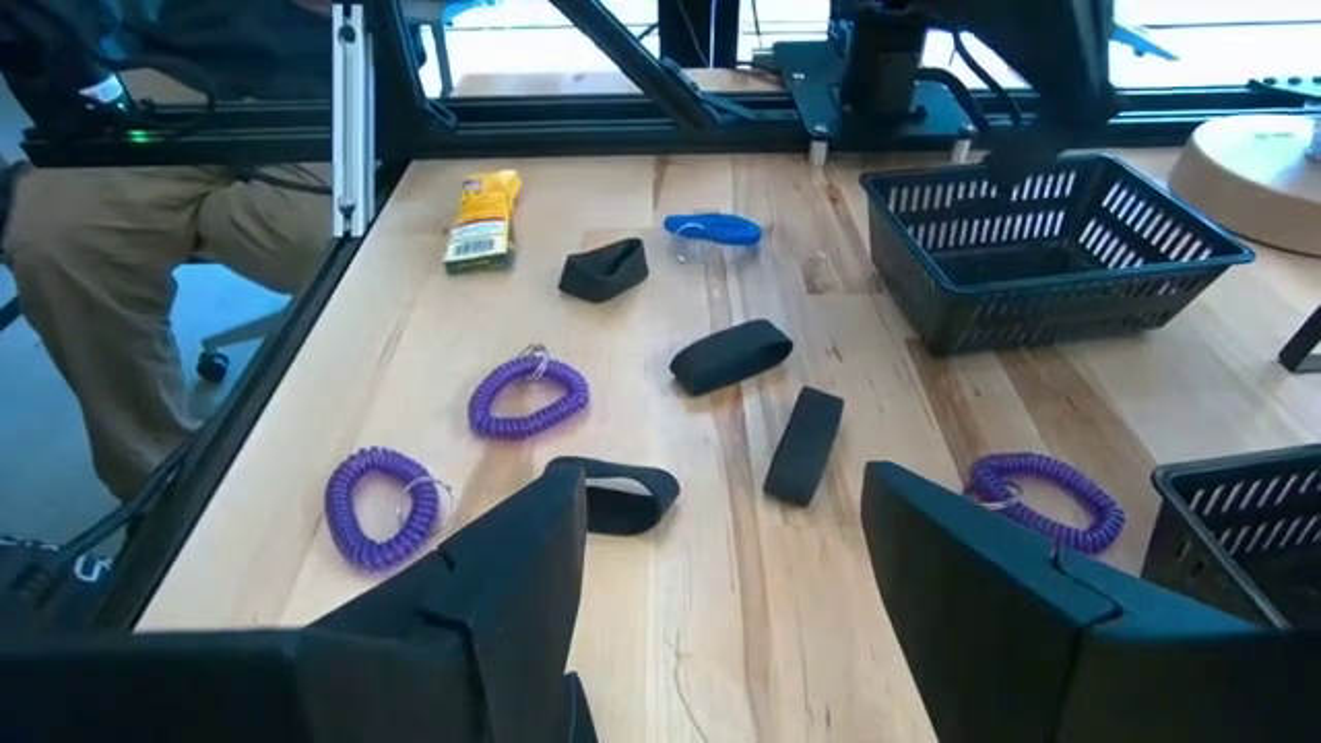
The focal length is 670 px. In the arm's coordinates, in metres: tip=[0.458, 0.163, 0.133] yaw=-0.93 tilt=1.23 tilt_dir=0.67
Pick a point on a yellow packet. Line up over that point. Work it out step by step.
Yellow packet: pixel (481, 219)
Where the gripper would land: below the image
Error right in the image ≈ -0.138 m
Error up in the image ≈ 0.304 m
Image right, in the arm's axes = (cos(yaw), sin(yaw)) = (cos(-0.93), sin(-0.93)) = (0.598, -0.802)
Image up, in the arm's axes = (-sin(yaw), cos(yaw)) = (0.802, 0.598)
Move = error right × image right + error up × image up = -0.138 × (0.598, -0.802) + 0.304 × (0.802, 0.598) = (0.161, 0.292) m
Target = tip + move = (0.458, 0.163) + (0.161, 0.292) = (0.619, 0.455) m
Length of the move = √(0.161² + 0.292²) = 0.333 m
Lined up before the move (within 0.02 m)? 0.333 ≥ 0.02, so no
